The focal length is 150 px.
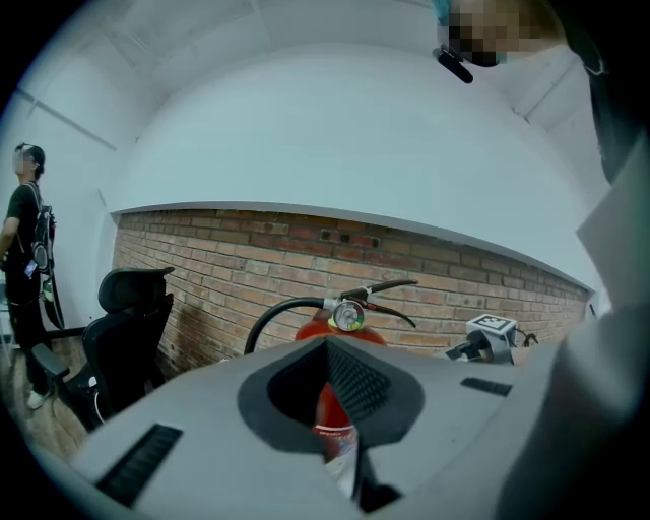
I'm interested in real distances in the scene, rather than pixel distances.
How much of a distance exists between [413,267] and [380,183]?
342 mm

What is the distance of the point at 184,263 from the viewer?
66.9cm

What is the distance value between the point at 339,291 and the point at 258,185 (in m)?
0.492

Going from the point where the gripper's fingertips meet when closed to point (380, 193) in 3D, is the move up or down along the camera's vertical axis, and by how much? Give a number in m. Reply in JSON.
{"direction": "up", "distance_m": 0.263}

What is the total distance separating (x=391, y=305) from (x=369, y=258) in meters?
0.200

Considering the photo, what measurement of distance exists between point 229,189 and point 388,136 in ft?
2.076

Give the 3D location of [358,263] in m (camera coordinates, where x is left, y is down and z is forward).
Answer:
(-0.131, 0.013, 0.576)

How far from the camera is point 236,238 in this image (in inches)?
25.37

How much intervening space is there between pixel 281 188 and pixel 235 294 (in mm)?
485

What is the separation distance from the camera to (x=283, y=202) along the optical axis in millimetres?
475

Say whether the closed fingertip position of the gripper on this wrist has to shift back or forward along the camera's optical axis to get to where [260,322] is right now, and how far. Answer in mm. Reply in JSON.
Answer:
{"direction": "forward", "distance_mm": 83}

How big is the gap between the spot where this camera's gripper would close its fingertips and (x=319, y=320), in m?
0.105

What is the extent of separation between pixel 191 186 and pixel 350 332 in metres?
0.849

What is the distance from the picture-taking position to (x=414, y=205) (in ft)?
1.403

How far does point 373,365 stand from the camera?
6.7 centimetres

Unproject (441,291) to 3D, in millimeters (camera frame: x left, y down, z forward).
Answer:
(-478, 129, 527)

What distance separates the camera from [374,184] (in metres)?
0.445

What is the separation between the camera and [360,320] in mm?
173

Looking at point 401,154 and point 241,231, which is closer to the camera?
point 401,154

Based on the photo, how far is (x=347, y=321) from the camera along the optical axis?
0.568 feet

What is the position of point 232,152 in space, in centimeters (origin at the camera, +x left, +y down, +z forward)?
(39.0, -45.9, 51.7)

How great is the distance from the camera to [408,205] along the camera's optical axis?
43.0 cm

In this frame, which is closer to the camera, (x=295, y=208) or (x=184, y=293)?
(x=295, y=208)

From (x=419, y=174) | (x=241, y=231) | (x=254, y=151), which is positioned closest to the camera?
(x=419, y=174)

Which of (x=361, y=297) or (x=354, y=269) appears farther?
(x=354, y=269)

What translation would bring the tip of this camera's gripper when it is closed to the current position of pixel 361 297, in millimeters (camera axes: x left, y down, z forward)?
(-40, -6, 82)

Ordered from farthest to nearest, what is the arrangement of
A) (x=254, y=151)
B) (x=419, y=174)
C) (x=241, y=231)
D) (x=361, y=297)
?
1. (x=241, y=231)
2. (x=254, y=151)
3. (x=419, y=174)
4. (x=361, y=297)
